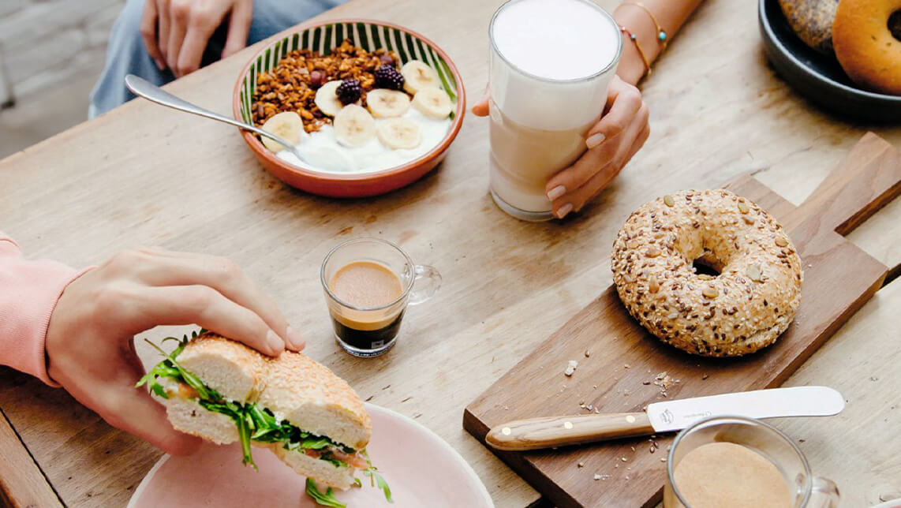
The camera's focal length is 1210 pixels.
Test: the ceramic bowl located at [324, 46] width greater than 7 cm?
Yes
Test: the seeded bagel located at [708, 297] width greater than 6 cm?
Yes
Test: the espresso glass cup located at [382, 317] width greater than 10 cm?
No
